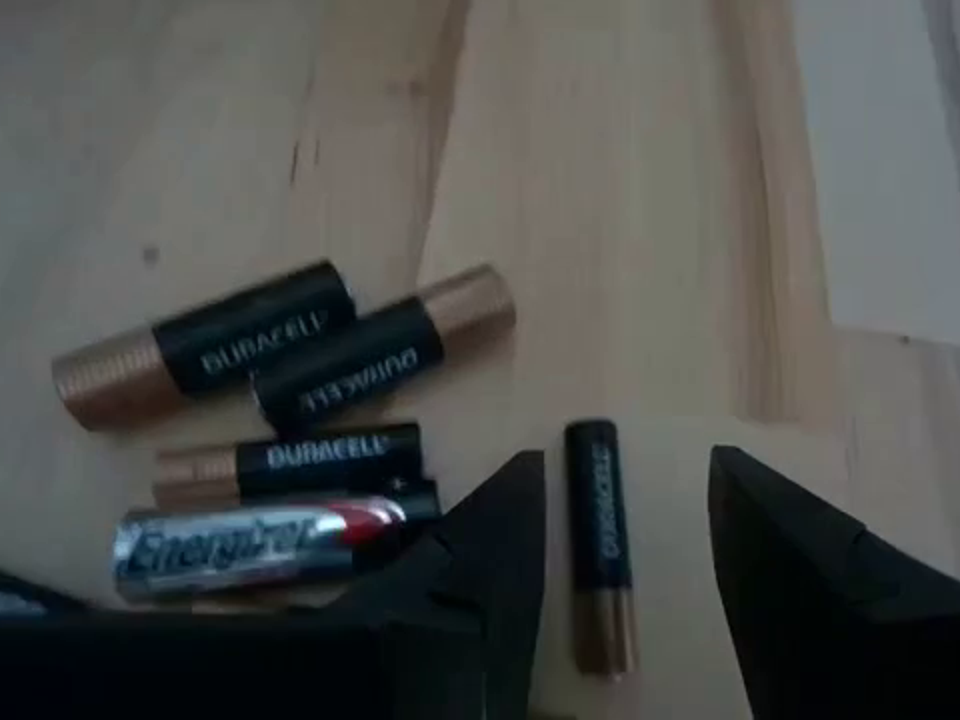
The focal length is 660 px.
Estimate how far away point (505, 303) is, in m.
0.125
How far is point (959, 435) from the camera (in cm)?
14.1
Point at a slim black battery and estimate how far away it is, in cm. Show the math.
Location: (595, 537)
Opposite edges: (590, 418), (606, 676)
Span in pixels = √((606 - 590)² + (676 - 418)²) = 258 px
True span ≈ 4.3 cm
Distance from the camera = focal length · true span / span in pixels = 660 · 4.3 / 258 = 11.0 cm
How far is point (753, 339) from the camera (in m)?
0.142
